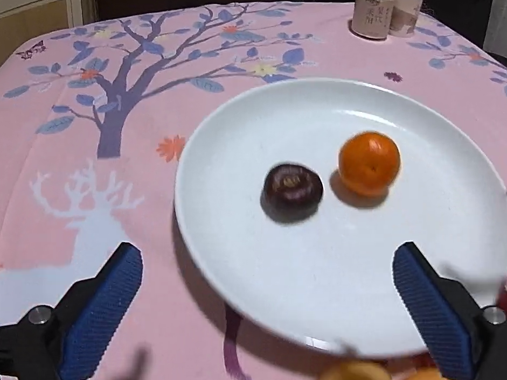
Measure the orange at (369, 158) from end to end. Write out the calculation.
Physical size ~ 4.7 cm
Opposite edges: (369, 132), (369, 196)
Apparent size = 196 - 132 = 64 px
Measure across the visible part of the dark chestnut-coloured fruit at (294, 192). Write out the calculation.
Physical size ~ 4.0 cm
Opposite edges: (263, 188), (321, 197)
Apparent size = sqrt((321 - 263)**2 + (197 - 188)**2) = 59 px
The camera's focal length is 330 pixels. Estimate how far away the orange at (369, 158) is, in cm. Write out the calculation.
Distance = focal length * physical size / apparent size = 330 * 4.7 / 64 = 24.2 cm
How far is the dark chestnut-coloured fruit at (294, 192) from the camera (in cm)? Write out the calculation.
Distance = focal length * physical size / apparent size = 330 * 4.0 / 59 = 22.4 cm
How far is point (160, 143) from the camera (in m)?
0.292
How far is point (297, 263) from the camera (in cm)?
20.5
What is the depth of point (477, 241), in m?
0.207
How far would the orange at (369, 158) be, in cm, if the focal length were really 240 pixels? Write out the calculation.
Distance = focal length * physical size / apparent size = 240 * 4.7 / 64 = 17.6 cm
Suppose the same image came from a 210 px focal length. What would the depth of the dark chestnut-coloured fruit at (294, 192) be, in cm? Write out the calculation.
Distance = focal length * physical size / apparent size = 210 * 4.0 / 59 = 14.2 cm
